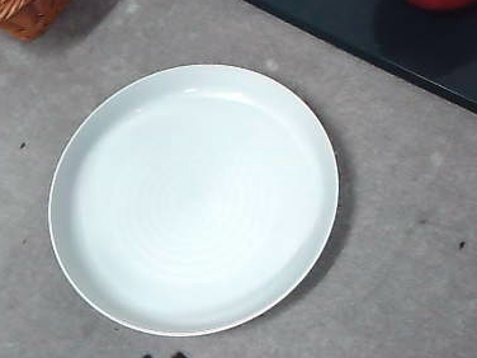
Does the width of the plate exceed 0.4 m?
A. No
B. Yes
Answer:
A. No
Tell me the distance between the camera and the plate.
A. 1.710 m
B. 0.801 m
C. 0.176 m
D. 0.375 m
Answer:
D. 0.375 m
